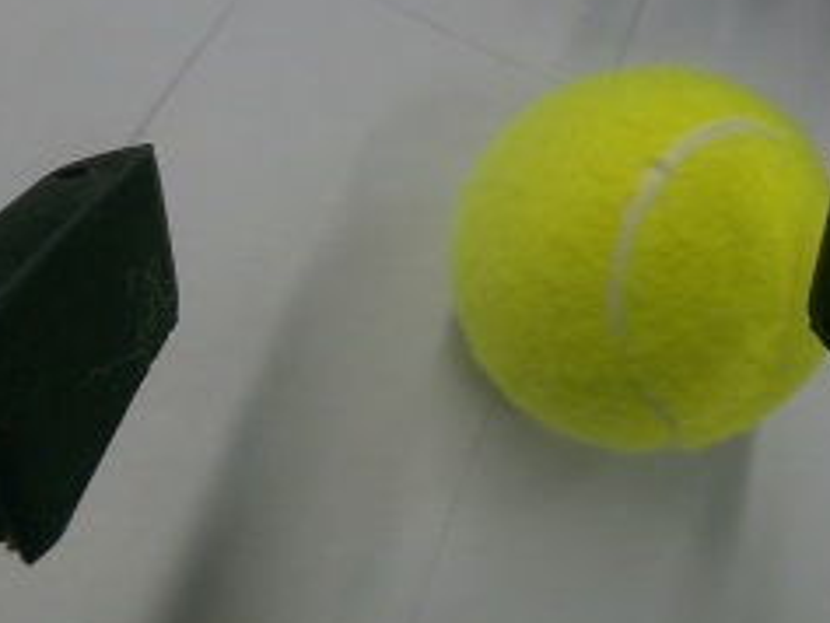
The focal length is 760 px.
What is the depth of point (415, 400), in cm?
15.2
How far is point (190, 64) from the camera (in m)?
0.173
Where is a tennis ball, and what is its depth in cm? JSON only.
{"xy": [649, 190], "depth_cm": 10.8}
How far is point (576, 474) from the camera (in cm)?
15.3
